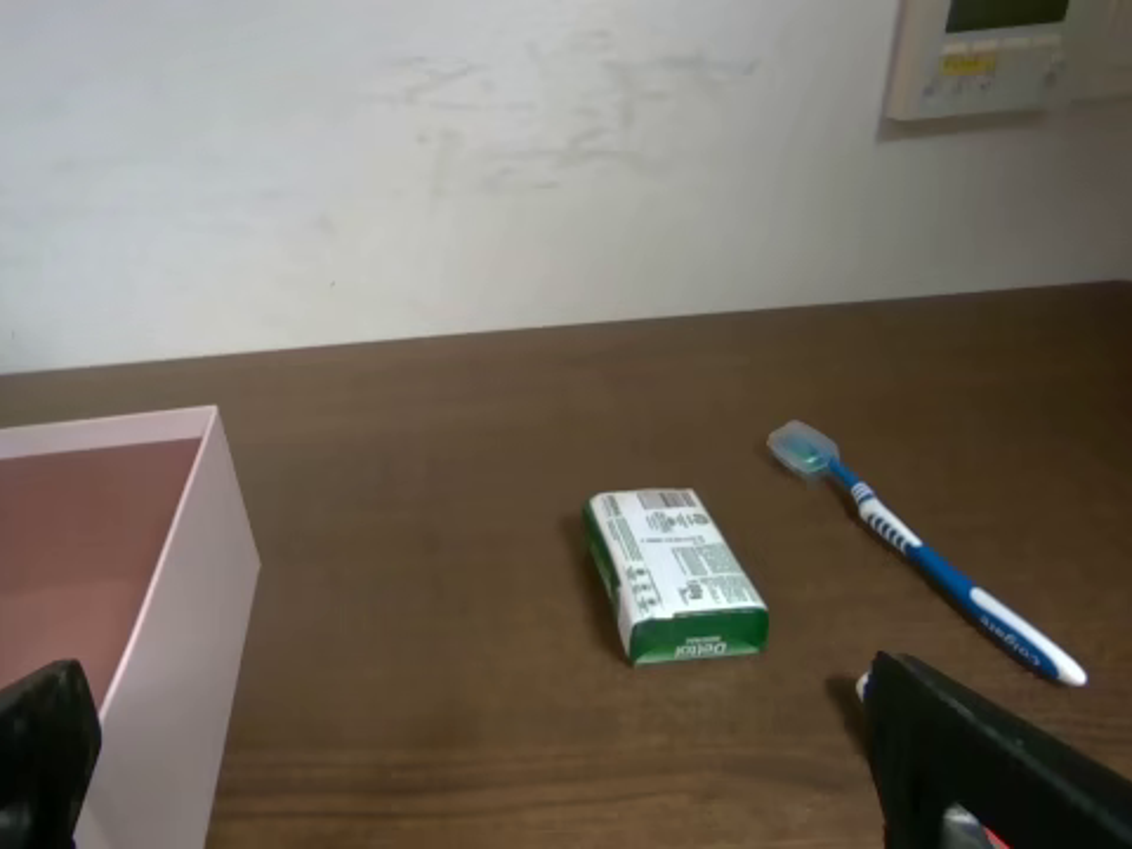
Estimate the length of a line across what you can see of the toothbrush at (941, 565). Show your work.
Physical span ≈ 18.6 cm
Edge pixels: (779, 429), (1083, 684)
Span in the image = √((1083 - 779)² + (684 - 429)²) = 397 px
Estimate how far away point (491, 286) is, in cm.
61.4
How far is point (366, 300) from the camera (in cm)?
61.5
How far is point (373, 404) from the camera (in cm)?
53.5
